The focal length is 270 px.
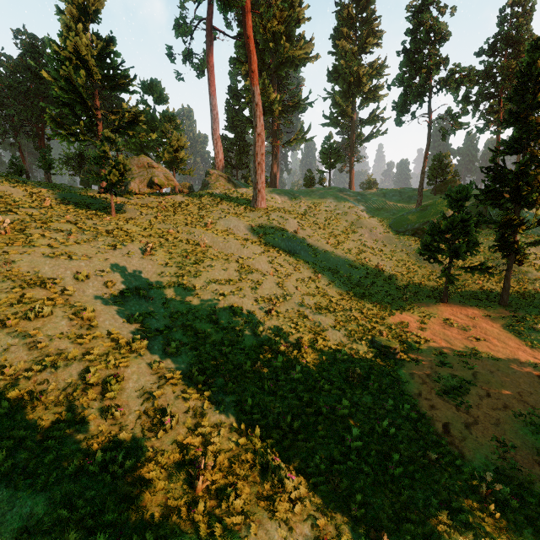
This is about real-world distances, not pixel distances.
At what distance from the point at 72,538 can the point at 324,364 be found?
395 inches

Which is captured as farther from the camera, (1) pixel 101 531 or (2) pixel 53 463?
(2) pixel 53 463

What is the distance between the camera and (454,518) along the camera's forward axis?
7.00m

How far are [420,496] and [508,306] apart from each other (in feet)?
58.6

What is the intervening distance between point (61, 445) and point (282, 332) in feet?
31.5

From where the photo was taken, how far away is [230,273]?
17.1 m

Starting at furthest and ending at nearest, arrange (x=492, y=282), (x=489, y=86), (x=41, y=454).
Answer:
(x=489, y=86) → (x=492, y=282) → (x=41, y=454)

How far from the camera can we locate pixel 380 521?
6832mm

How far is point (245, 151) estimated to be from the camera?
57.8 m

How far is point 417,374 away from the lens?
13633 mm

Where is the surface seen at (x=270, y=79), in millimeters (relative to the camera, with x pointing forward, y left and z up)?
(53094, -83, 37415)

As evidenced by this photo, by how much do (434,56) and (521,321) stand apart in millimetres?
30312

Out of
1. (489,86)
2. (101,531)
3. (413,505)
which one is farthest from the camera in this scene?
(489,86)

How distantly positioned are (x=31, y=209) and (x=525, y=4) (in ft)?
179

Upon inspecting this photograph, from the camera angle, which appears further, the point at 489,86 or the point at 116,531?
the point at 489,86

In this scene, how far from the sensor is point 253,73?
27.0 meters

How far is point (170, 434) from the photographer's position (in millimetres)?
7535

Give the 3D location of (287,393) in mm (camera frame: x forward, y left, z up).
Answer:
(10391, -666, -4757)

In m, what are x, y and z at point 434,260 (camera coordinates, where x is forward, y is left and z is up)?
(20.67, -12.63, 0.74)

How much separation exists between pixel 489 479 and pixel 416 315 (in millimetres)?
12638

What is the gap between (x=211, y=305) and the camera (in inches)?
566

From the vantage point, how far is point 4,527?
5.00m
